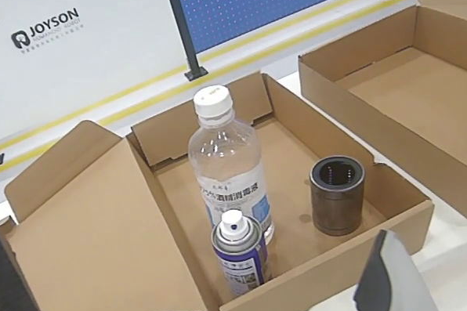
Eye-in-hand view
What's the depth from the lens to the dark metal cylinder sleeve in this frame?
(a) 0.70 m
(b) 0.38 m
(b) 0.38 m
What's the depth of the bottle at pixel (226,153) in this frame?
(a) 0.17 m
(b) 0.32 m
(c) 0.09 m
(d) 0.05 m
(b) 0.32 m
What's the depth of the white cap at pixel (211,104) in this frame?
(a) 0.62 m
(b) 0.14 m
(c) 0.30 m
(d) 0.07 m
(c) 0.30 m
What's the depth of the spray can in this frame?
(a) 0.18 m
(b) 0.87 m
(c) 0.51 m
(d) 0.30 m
(d) 0.30 m
